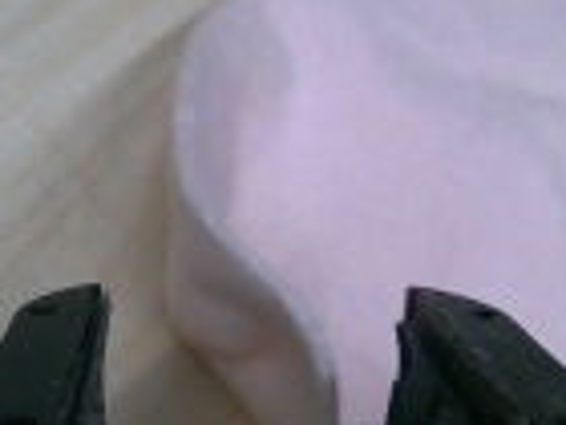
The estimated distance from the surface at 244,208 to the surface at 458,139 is 1.7 in.
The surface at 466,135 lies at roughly 6.2 in from the camera.
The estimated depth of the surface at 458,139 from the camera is 6.2 in.
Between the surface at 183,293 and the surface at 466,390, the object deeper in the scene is the surface at 183,293.
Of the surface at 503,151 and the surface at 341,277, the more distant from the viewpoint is the surface at 503,151.
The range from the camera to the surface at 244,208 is 5.3 in.
